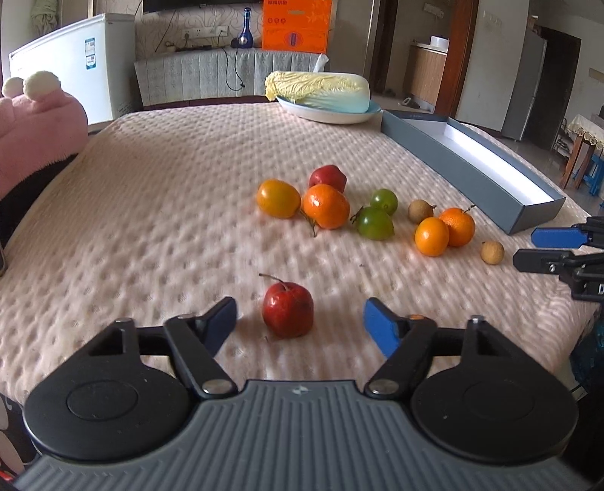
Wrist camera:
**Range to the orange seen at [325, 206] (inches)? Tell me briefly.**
The orange seen at [325, 206] sits 8.7 inches from the camera.

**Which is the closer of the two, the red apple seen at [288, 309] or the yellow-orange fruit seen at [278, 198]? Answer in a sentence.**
Comparing the red apple seen at [288, 309] and the yellow-orange fruit seen at [278, 198], the smaller distance from the camera belongs to the red apple.

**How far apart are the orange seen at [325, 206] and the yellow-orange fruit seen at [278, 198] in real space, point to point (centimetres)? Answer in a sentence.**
The distance from the orange seen at [325, 206] to the yellow-orange fruit seen at [278, 198] is 4.0 centimetres.

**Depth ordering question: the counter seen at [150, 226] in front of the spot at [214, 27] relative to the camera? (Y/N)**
Y

